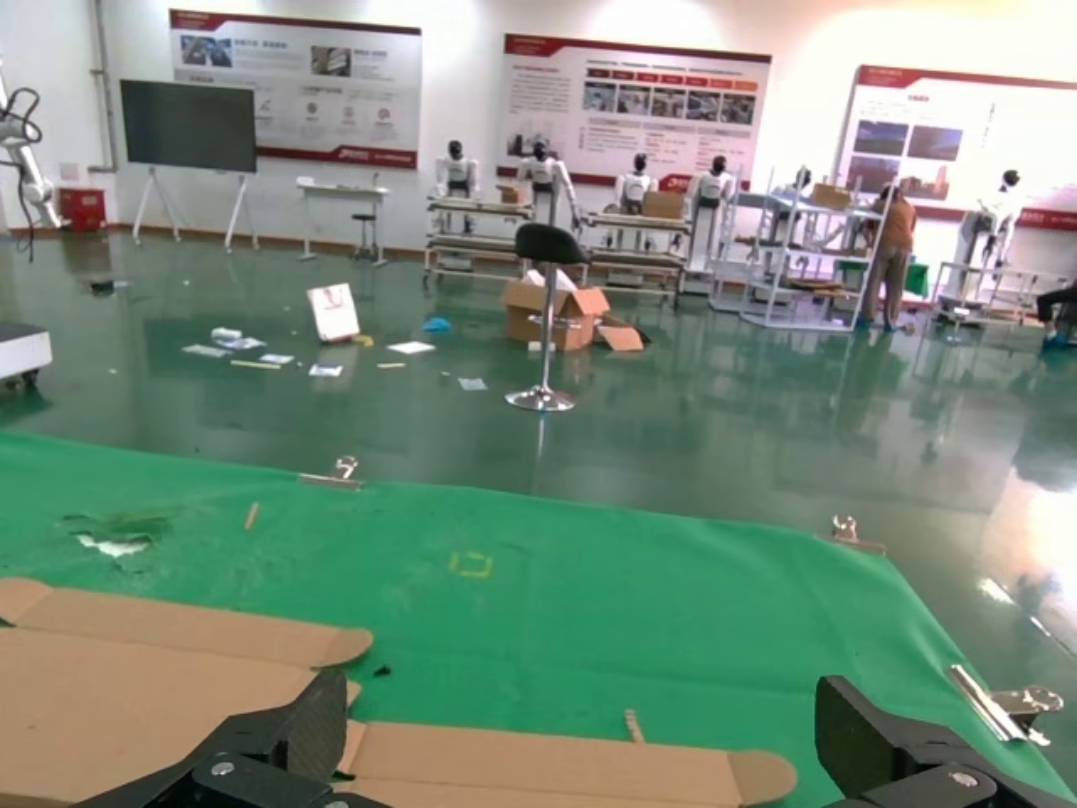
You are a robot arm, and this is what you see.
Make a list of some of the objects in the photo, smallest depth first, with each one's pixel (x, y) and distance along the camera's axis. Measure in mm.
1. brown cardboard box: [392, 765], 402 mm
2. brown cardboard box: [103, 692], 410 mm
3. black bar stool: [549, 248], 2982 mm
4. white paper bag: [334, 307], 4117 mm
5. brown cardboard box: [524, 300], 4369 mm
6. wall poster board: [948, 138], 5024 mm
7. white humanoid robot: [1003, 207], 5029 mm
8. brown cardboard box: [827, 196], 5136 mm
9. wall poster board: [598, 105], 5579 mm
10. white metal rack: [774, 288], 5620 mm
11. wall poster board: [325, 90], 5678 mm
12. white humanoid robot: [707, 192], 5759 mm
13. white humanoid robot: [549, 177], 5779 mm
14. white humanoid robot: [631, 187], 5817 mm
15. white humanoid robot: [456, 174], 5828 mm
16. brown cardboard box: [657, 204], 5857 mm
17. white desk: [372, 197], 5934 mm
18. red box: [84, 209], 6012 mm

